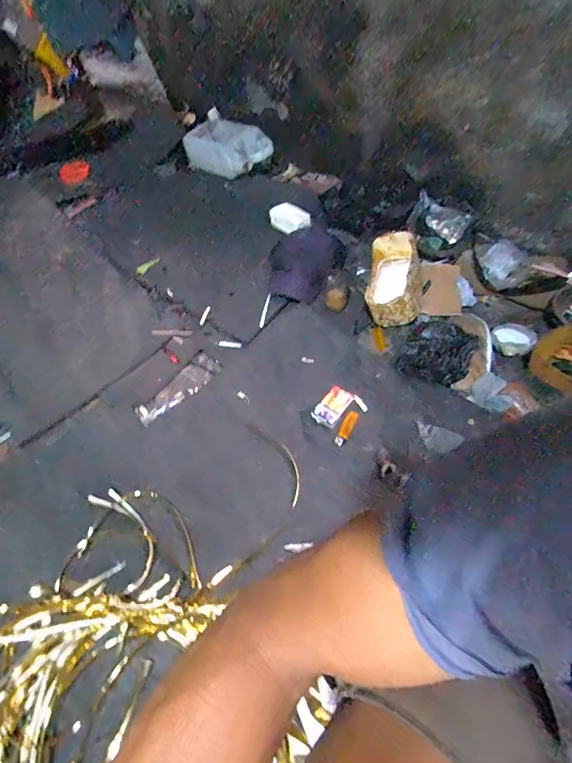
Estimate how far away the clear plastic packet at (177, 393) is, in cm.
93.8
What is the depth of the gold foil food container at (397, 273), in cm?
95.8
